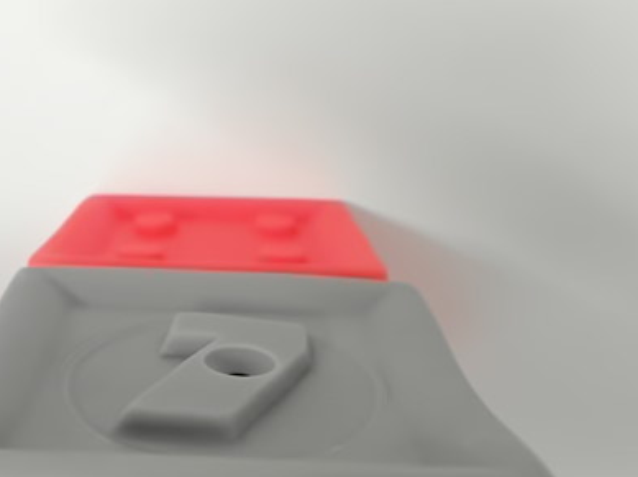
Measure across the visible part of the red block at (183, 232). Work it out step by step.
True size ≈ 5.4 cm
Edges: (59, 228), (365, 240)
Apparent size = √((365 - 59)² + (240 - 228)²) = 306 px
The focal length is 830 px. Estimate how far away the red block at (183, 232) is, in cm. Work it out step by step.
Distance = focal length × true size / apparent size = 830 × 5.4 / 306 = 14.6 cm
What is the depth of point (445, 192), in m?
0.171
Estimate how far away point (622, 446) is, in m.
0.187
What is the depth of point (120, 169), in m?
0.170
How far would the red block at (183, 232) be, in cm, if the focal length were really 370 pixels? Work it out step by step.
Distance = focal length × true size / apparent size = 370 × 5.4 / 306 = 6.5 cm
